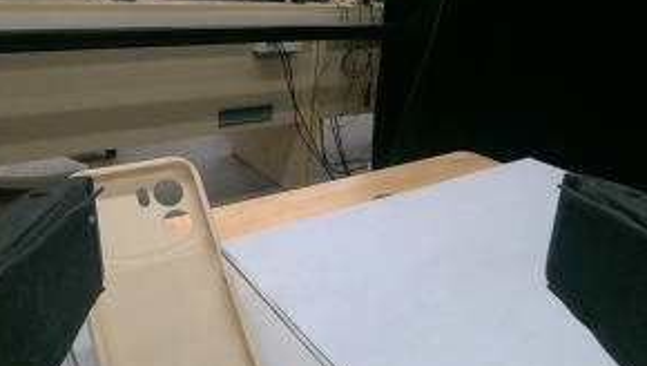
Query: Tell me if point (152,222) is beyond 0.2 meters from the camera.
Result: Yes
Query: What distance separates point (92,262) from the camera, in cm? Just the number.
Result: 8.5
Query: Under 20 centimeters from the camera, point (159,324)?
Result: No
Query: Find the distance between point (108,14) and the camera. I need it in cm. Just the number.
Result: 119.2
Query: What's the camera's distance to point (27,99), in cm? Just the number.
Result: 117.8
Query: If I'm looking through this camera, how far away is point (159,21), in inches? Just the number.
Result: 50.1
